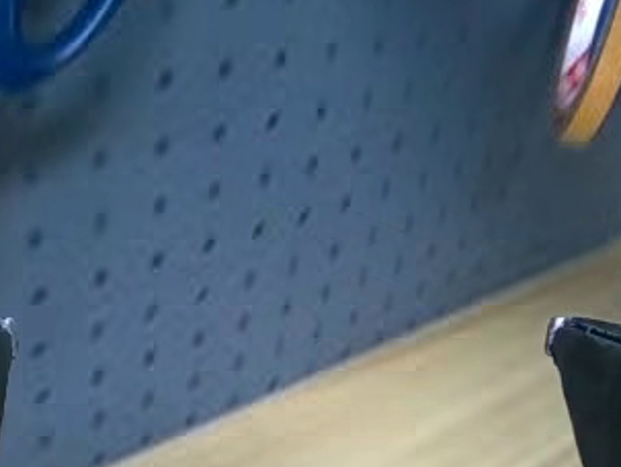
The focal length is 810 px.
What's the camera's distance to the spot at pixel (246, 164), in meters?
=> about 0.306m
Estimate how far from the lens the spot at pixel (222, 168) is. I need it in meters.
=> about 0.299m
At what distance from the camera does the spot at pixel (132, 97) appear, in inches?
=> about 10.1in
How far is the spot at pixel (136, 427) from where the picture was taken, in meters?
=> about 0.343m
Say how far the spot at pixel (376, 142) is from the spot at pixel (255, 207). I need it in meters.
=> about 0.063m
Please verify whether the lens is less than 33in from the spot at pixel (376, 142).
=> yes
